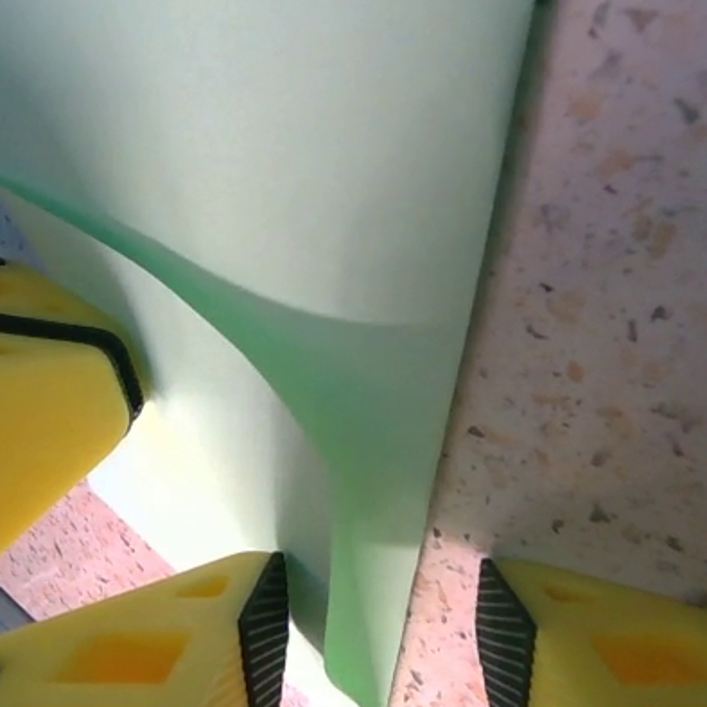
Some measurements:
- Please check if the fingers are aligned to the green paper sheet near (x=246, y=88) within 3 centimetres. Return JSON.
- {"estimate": false}
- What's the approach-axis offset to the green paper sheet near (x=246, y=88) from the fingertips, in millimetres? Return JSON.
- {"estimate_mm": 22}
